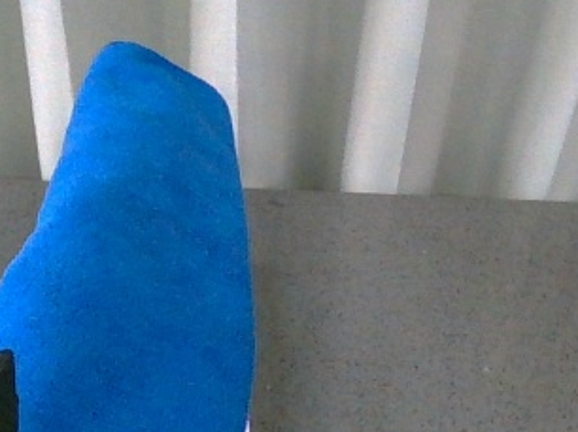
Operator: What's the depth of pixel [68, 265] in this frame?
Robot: 31.2 centimeters.
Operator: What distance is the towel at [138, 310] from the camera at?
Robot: Looks like 31.0 centimeters.
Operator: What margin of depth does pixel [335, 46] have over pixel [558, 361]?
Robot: Estimated 12.9 centimeters.
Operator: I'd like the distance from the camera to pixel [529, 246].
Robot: Its depth is about 66.3 centimeters.
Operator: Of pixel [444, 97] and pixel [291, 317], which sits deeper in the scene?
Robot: It would be pixel [444, 97].
